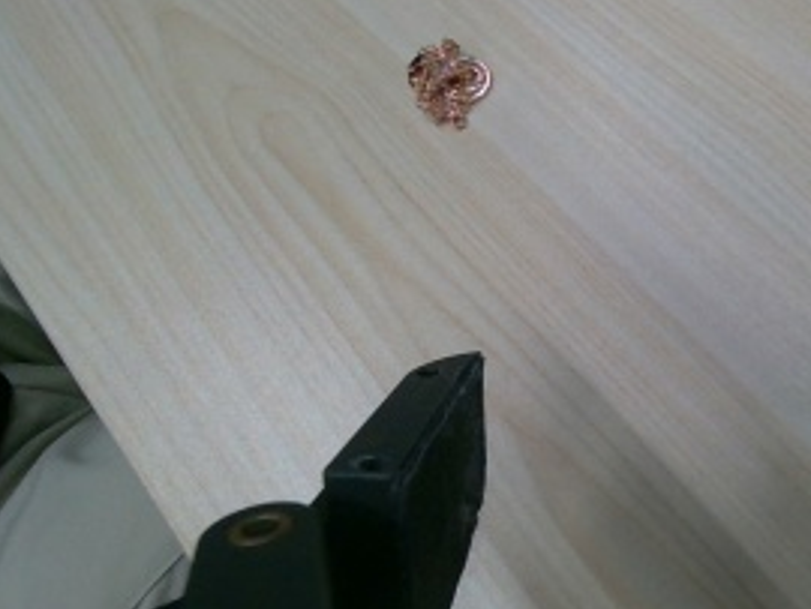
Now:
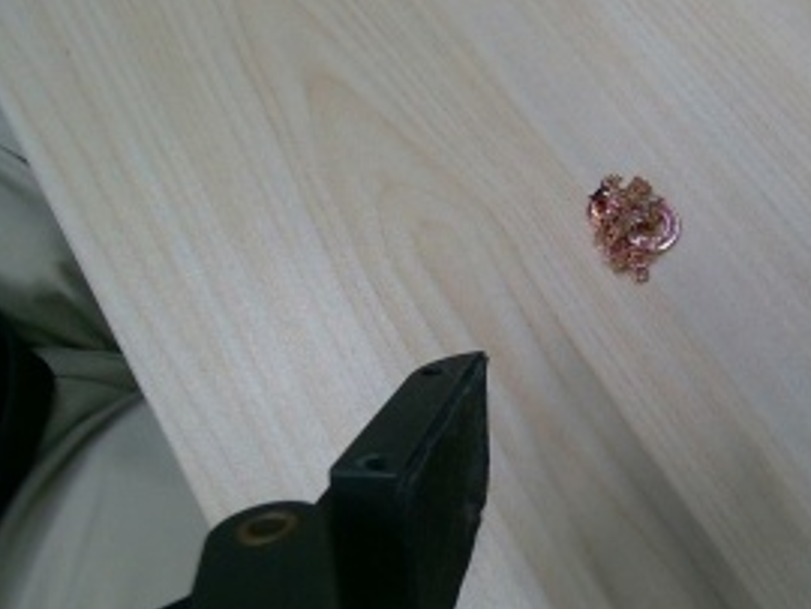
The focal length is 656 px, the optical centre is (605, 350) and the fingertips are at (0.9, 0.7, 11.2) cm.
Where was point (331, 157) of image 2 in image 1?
[183, 74]
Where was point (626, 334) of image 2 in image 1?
[458, 183]
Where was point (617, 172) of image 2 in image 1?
[432, 42]
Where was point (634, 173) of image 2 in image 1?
[448, 41]
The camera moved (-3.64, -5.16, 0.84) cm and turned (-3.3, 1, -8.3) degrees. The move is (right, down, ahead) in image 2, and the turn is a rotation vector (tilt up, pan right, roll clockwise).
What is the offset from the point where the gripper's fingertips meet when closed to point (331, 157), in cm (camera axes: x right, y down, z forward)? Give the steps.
Same point in image 1: (183, 74)
Lens distortion: small
Without the rotation = (183, 74) rotated by (3.3, -1, 8.3) degrees = (203, -37)
Parallax in y = -37 − 157 = -194 px
Pixels from centre = -37 − 350 = -387 px
Depth = (focal length × move down − pixels from centre × move ahead) / parallax = (656 × (-5.16) − (-387) × 0.84) / (-194) = (-3384.96 − (-325.08)) / (-194) = -3059.88 / (-194) = 15.8 cm
Right of the camera = (x − centre x) × depth / focal length = (331 − 605) × 15.8 / 656 = -6.6 cm
Down from the camera = (y − centre y) × depth / focal length = (157 − 350) × 15.8 / 656 = -4.6 cm
Offset = (right, down, depth) − fingertips = (-6.6, -4.6, 15.8) − (0.9, 0.7, 11.2) = (-7.5, -5.3, 4.6) cm
Is that point where the fingertips would close? no
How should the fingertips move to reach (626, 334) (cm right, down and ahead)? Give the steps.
Same point in image 1: (458, 183)
Lens distortion: small
Without the rotation = (458, 183) rotated by (3.3, -1, 8.3) degrees = (472, 121)
Parallax in y = 121 − 334 = -213 px
Pixels from centre = 121 − 350 = -229 px
Depth = (focal length × move down − pixels from centre × move ahead) / parallax = (656 × (-5.16) − (-229) × 0.84) / (-213) = (-3384.96 − (-192.36)) / (-213) = -3192.6 / (-213) = 15.0 cm
Right of the camera = (x − centre x) × depth / focal length = (626 − 605) × 15.0 / 656 = 0.5 cm
Down from the camera = (y − centre y) × depth / focal length = (334 − 350) × 15.0 / 656 = -0.4 cm
Offset = (right, down, depth) − fingertips = (0.5, -0.4, 15.0) − (0.9, 0.7, 11.2) = (-0.4, -1.1, 3.8) cm
Is that point where the fingertips would close? no
